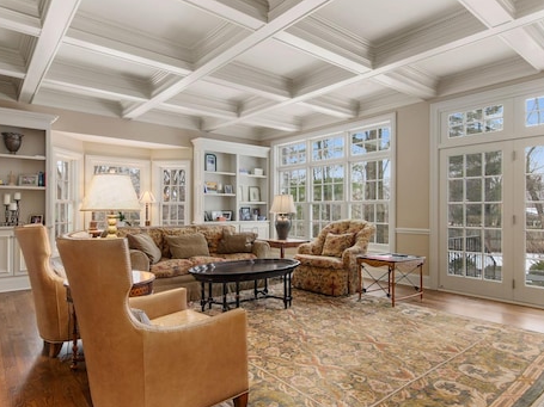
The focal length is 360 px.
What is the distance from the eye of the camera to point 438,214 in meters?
5.19

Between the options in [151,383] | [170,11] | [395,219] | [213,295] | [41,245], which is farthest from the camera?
[395,219]

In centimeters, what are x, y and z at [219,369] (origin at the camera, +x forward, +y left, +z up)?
(183, 27, -84)

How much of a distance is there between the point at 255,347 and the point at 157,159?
5.17 meters

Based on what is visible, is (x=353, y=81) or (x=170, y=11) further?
(x=353, y=81)

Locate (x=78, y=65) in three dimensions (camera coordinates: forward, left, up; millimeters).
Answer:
(4392, 2392, 1709)

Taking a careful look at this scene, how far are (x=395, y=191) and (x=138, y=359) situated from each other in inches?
192

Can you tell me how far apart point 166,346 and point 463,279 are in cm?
451

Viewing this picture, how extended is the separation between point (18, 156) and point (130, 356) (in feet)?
15.1

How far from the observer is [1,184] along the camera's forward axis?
485 cm

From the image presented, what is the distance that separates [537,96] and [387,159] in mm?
2001

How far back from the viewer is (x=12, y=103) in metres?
4.98

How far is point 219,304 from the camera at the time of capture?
4321 mm

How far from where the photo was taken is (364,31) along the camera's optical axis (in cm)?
368

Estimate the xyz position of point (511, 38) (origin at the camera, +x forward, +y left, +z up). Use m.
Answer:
(3.48, -2.19, 1.52)

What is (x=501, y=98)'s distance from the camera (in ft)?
15.2

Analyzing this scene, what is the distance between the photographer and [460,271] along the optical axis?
5010mm

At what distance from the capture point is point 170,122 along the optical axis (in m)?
6.57

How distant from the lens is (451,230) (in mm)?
5100

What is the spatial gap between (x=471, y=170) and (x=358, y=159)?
5.93ft

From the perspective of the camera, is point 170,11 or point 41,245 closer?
point 41,245

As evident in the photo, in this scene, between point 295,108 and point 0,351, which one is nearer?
point 0,351

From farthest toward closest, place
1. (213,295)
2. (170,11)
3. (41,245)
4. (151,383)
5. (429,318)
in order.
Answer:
(213,295) > (429,318) > (170,11) > (41,245) > (151,383)
